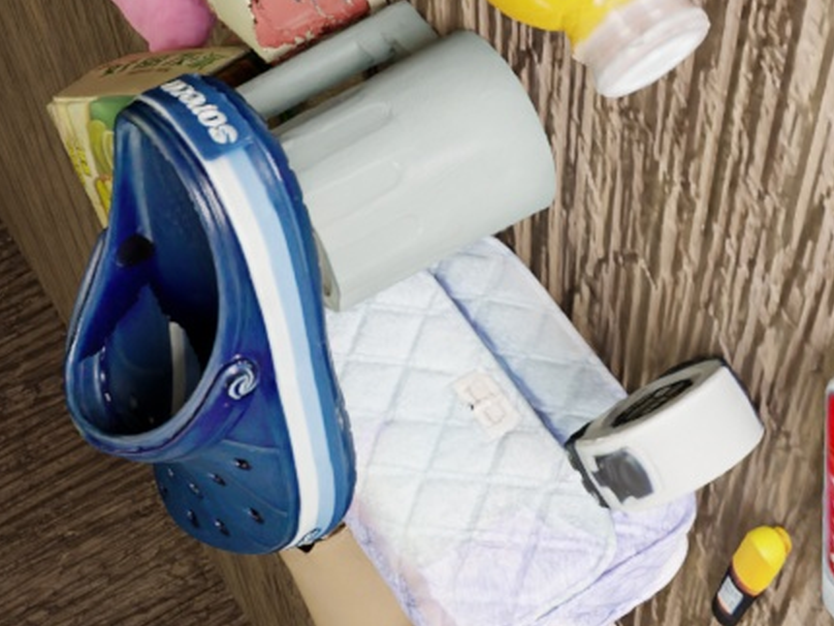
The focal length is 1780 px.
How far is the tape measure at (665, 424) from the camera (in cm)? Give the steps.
Opposite edges: (589, 487), (745, 390)
Physical size across the view ≈ 6.8 cm
Size in the image = √((745 - 589)² + (487 - 390)²) = 184 px
Depth = focal length · physical size / size in the image = 1780 · 6.8 / 184 = 65.8 cm
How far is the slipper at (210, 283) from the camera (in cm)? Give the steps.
Opposite edges: (150, 89), (235, 553)
Physical size across the view ≈ 18.5 cm
Size in the image = √((235 - 150)² + (553 - 89)²) = 472 px
Depth = focal length · physical size / size in the image = 1780 · 18.5 / 472 = 69.8 cm
